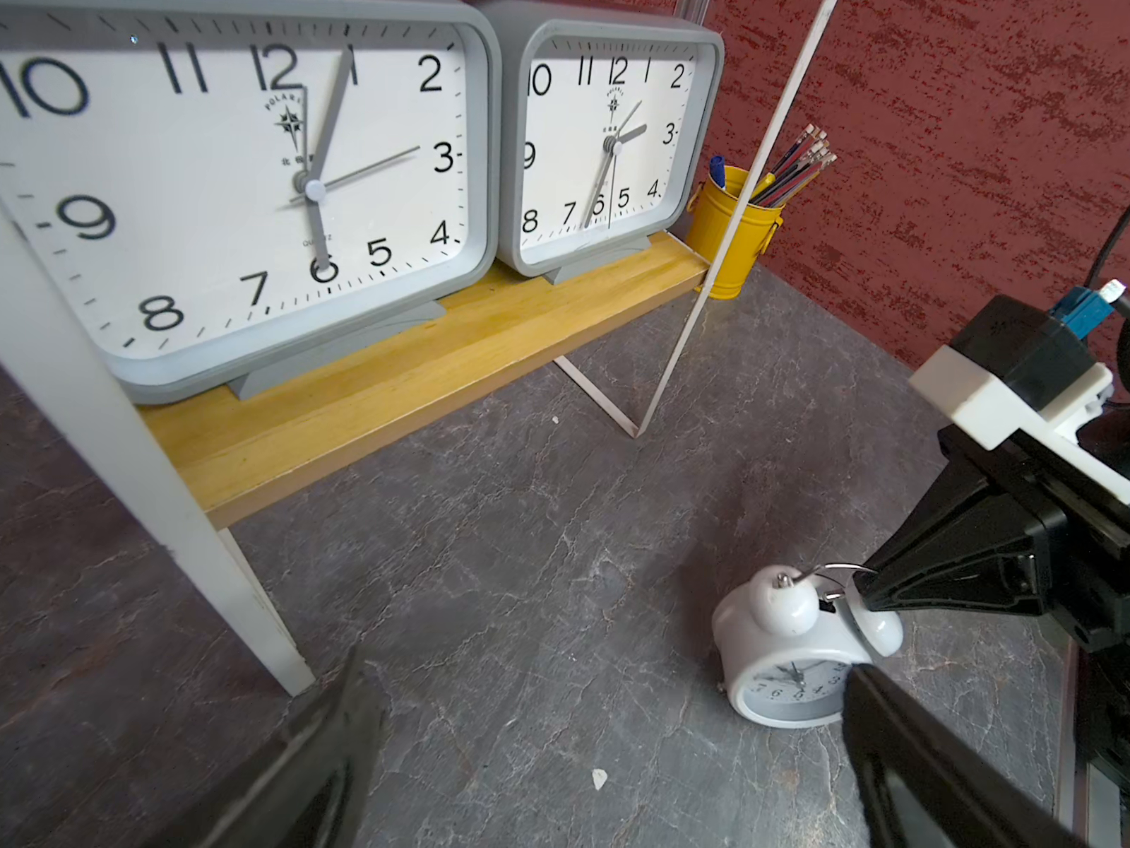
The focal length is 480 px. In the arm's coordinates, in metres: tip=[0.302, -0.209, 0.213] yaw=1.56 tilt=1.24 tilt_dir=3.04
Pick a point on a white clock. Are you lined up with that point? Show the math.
White clock: pixel (234, 163)
Where the gripper would land if lowered vertically: (508, 820)
Offset right in the picture ≈ -0.117 m
Offset up in the picture ≈ 0.116 m
Picture right, in the arm's axes = (cos(yaw), sin(yaw)) = (cos(1.56), sin(1.56)) = (0.011, 1.000)
Picture up, in the arm's axes = (-sin(yaw), cos(yaw)) = (-1.000, 0.011)
Move = offset right · picture right + offset up · picture up = -0.117 · (0.011, 1.000) + 0.116 · (-1.000, 0.011) = (-0.117, -0.116) m
Target = tip + move = (0.302, -0.209) + (-0.117, -0.116) = (0.185, -0.325) m
Length of the move = √((-0.117)² + (-0.116)²) = 0.165 m
Lined up (within 0.02 m)? 0.165 ≥ 0.02, so no
